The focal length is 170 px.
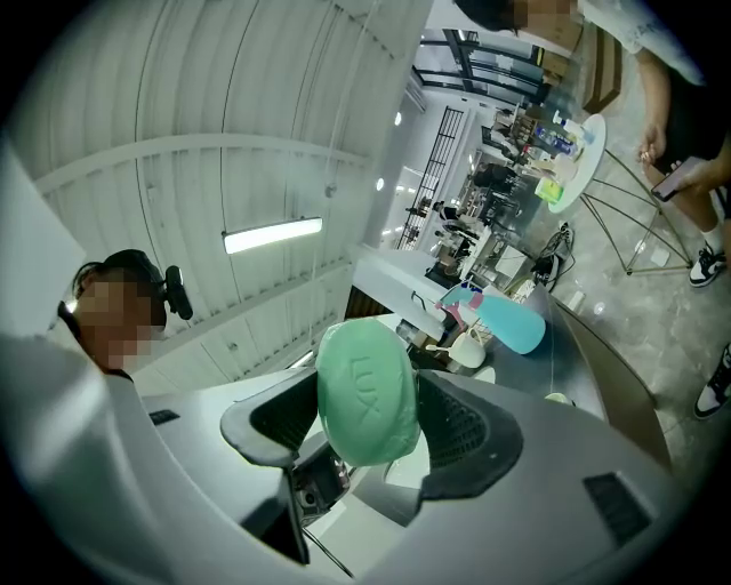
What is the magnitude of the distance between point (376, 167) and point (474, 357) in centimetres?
285.2

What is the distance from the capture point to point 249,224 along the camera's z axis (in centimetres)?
159.7

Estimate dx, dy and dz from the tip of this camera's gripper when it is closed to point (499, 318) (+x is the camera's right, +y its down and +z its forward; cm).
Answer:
(24.2, 0.4, 15.3)

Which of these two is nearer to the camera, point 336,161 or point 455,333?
point 336,161

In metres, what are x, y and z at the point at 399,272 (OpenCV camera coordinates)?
(0.520, -0.225, 2.792)

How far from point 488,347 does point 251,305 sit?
247.4cm

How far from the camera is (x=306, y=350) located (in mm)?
3806

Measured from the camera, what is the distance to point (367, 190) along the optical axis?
2596mm

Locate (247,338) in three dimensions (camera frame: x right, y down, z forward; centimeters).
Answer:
(-192.2, 84.3, 235.8)

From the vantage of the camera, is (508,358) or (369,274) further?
(369,274)

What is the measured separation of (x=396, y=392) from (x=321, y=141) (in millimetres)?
2477

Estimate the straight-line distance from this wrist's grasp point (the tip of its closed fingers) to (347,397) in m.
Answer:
0.028

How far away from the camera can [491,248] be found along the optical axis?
1.792m

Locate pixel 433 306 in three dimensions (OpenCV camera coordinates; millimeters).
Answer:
(1228, 386, 3074)

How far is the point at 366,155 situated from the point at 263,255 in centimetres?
212.9

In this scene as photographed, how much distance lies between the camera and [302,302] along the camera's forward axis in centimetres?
310.9

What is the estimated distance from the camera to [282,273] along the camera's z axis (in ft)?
7.822

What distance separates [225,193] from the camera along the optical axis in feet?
3.992

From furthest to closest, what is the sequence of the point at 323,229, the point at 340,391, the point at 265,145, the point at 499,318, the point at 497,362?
the point at 323,229 → the point at 265,145 → the point at 497,362 → the point at 499,318 → the point at 340,391

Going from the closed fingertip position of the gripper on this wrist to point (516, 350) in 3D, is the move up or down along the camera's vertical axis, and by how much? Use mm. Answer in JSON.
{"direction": "down", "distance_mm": 65}

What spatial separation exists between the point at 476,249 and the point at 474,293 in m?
2.112

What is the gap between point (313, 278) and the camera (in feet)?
8.833

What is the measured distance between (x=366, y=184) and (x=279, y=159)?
1474mm

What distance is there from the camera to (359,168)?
2.420m

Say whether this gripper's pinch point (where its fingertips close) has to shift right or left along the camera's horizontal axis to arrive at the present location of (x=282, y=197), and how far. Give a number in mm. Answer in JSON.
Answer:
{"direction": "left", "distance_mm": 977}

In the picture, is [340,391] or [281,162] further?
[281,162]

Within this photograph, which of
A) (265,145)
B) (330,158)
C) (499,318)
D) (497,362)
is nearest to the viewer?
(499,318)
